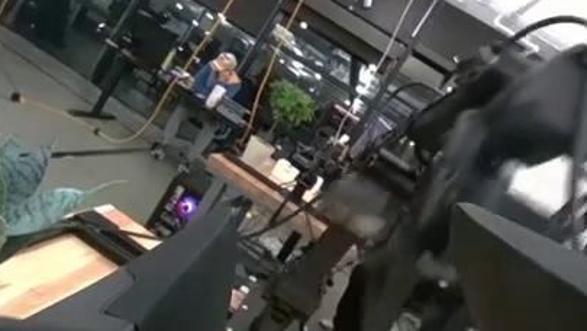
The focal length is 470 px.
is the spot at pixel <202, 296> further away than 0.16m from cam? No
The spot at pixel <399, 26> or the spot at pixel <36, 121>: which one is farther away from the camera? Of the spot at pixel <399, 26> and the spot at pixel <36, 121>, the camera is farther from the spot at pixel <399, 26>.
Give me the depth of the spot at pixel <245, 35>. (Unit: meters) In this image, the depth of the spot at pixel <245, 35> is roughly 4.52m.
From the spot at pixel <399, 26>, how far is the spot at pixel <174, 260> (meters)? The actual distance between the spot at pixel <399, 26> and the spot at pixel <174, 260> is close to 4.83m.
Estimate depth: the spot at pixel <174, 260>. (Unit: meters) The photo places the spot at pixel <174, 260> at a depth of 0.08m.
